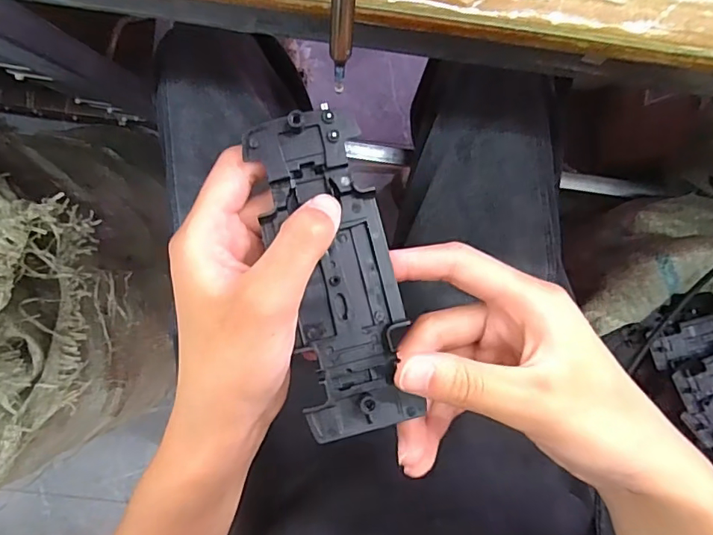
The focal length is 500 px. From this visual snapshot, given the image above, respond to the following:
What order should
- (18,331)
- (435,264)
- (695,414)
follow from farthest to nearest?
(695,414)
(18,331)
(435,264)

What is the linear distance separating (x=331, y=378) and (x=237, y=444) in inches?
1.75

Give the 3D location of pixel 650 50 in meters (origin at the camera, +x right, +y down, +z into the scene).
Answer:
(0.112, -0.083, 0.199)

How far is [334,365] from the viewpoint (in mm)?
197

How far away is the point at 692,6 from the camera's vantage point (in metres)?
0.192

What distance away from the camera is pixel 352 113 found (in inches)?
37.47

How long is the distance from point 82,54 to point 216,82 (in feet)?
0.385

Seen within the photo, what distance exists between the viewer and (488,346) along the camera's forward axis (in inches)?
8.47

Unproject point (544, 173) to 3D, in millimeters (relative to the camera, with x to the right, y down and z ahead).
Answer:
(164, -82, 450)

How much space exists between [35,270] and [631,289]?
568mm

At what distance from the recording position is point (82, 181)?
2.067 ft

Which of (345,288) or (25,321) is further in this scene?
(25,321)

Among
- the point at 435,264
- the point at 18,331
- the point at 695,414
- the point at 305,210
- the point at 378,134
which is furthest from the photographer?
the point at 378,134

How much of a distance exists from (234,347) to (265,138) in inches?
3.26

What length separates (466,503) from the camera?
300 mm

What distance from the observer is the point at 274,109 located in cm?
44.9

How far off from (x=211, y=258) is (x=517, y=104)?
34.9 cm

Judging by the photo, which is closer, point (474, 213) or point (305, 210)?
point (305, 210)

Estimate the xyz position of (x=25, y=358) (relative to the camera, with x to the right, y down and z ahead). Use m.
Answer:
(-0.304, 0.083, 0.449)

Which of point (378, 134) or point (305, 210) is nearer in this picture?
point (305, 210)

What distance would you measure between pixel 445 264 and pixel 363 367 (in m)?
0.053

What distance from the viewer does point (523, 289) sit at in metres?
0.198

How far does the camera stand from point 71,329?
0.451 metres
